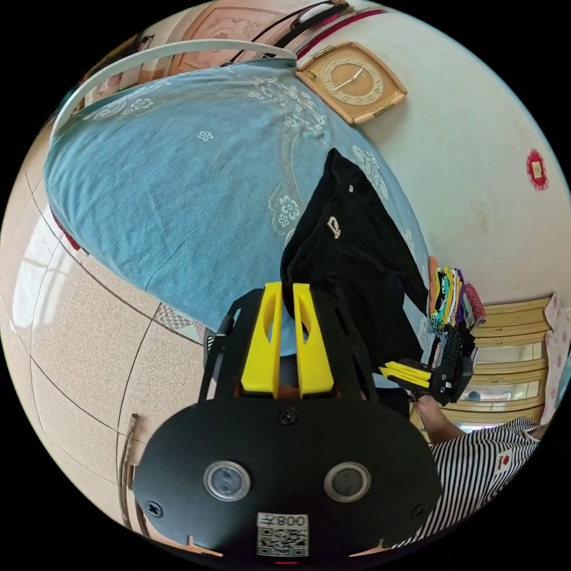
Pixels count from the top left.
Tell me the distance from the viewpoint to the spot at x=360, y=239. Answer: The spot at x=360, y=239 sits about 33.1 cm away.
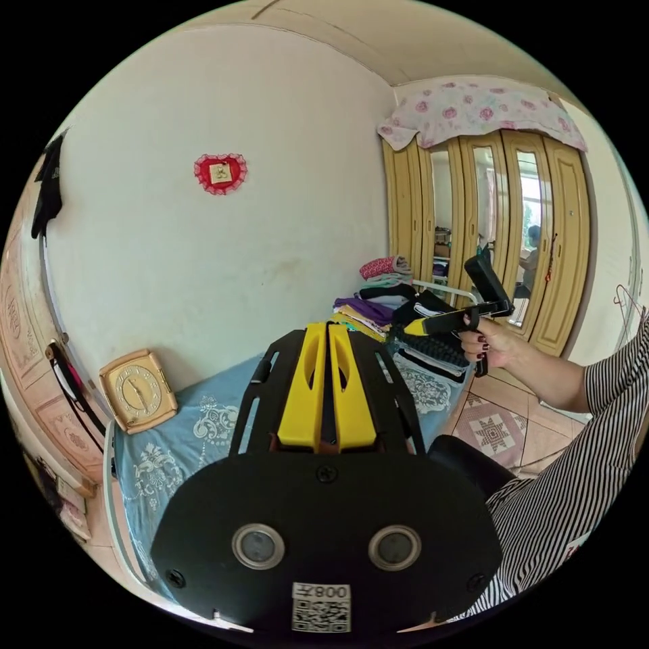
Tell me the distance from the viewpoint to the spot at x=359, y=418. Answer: The spot at x=359, y=418 sits about 6.8 cm away.
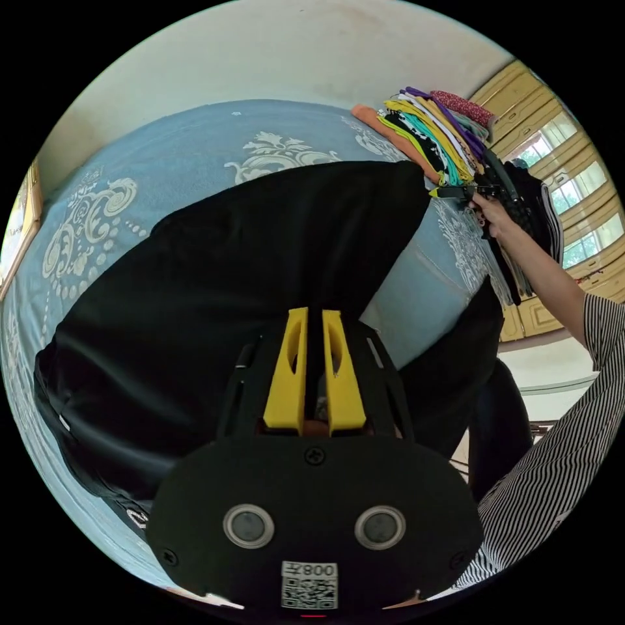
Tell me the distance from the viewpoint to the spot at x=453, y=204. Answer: The spot at x=453, y=204 sits about 43.7 cm away.
